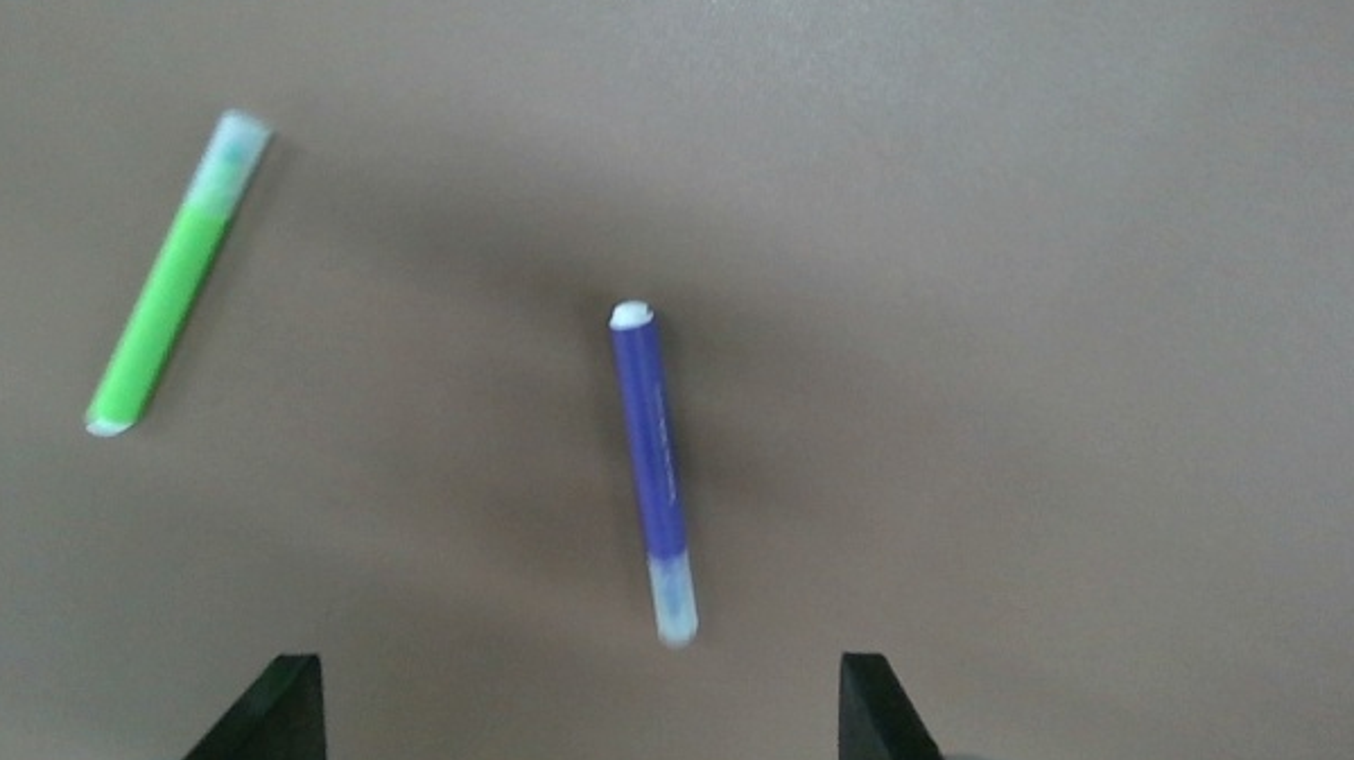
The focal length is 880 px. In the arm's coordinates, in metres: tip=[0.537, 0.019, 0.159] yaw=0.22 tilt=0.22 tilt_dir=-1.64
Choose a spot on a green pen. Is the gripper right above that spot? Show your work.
Green pen: pixel (240, 139)
Going straight down, the gripper lands at: (635, 388)
Offset right in the picture: about -0.136 m
Offset up in the picture: about 0.089 m
Picture right, in the arm's axes = (cos(yaw), sin(yaw)) = (cos(0.22), sin(0.22)) = (0.976, 0.218)
Picture up, in the arm's axes = (-sin(yaw), cos(yaw)) = (-0.218, 0.976)
Move = offset right * picture right + offset up * picture up = -0.136 * (0.976, 0.218) + 0.089 * (-0.218, 0.976) = (-0.152, 0.057) m
Target = tip + move = (0.537, 0.019) + (-0.152, 0.057) = (0.385, 0.076) m
Distance to move = sqrt((-0.152)^2 + 0.057^2) = 0.162 m
Lined up (within 0.02 m)? 0.162 >= 0.02, so no
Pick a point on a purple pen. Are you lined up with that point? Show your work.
Purple pen: pixel (634, 322)
Going straight down, the gripper lands at: (635, 388)
Offset right in the picture: about 0.000 m
Offset up in the picture: about 0.025 m
Picture right, in the arm's axes = (cos(yaw), sin(yaw)) = (cos(0.22), sin(0.22)) = (0.976, 0.218)
Picture up, in the arm's axes = (-sin(yaw), cos(yaw)) = (-0.218, 0.976)
Move = offset right * picture right + offset up * picture up = 0.000 * (0.976, 0.218) + 0.025 * (-0.218, 0.976) = (-0.005, 0.024) m
Target = tip + move = (0.537, 0.019) + (-0.005, 0.024) = (0.532, 0.043) m
Distance to move = sqrt((-0.005)^2 + 0.024^2) = 0.025 m
Lined up (within 0.02 m)? 0.025 >= 0.02, so no
